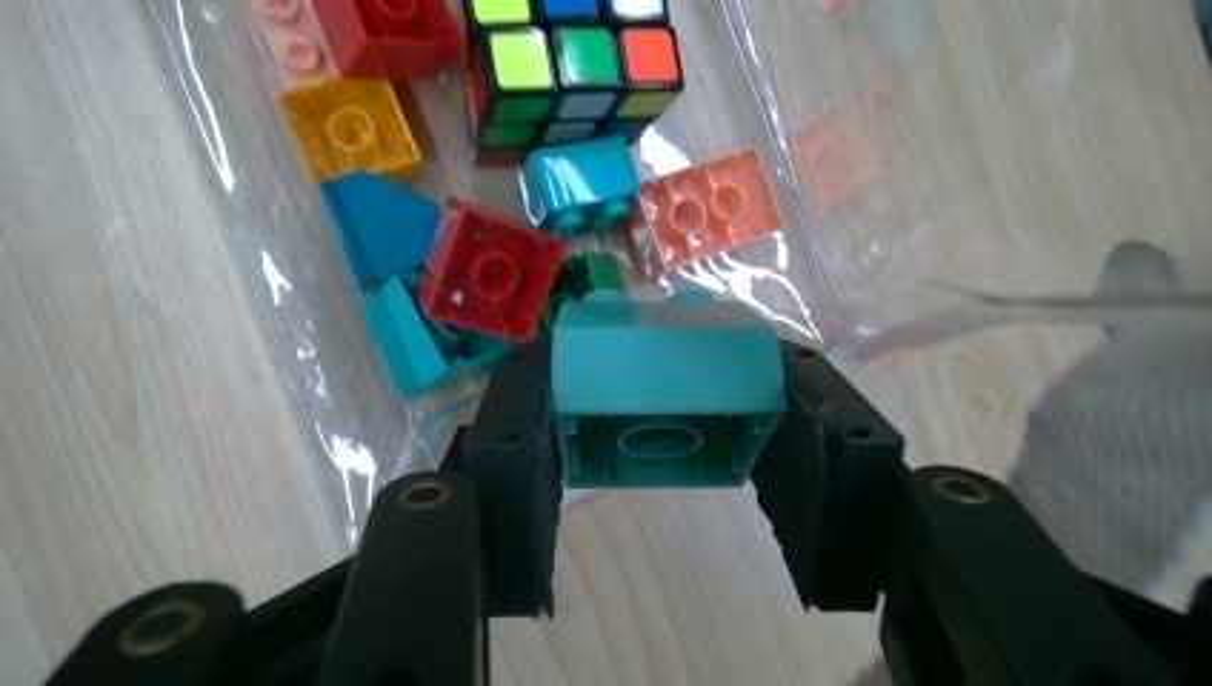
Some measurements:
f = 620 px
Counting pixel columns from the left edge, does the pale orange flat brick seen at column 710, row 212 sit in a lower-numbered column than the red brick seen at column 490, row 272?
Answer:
No.
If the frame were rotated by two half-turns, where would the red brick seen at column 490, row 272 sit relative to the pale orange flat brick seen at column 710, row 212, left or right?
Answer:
Left.
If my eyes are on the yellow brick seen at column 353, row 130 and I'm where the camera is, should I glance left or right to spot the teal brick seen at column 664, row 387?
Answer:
Right.
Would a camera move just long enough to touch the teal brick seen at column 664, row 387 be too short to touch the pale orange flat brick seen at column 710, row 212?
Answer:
Yes.
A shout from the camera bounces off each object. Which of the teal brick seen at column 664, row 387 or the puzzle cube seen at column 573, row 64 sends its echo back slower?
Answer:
The puzzle cube.
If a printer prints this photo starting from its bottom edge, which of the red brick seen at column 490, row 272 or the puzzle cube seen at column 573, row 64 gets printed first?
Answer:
The red brick.
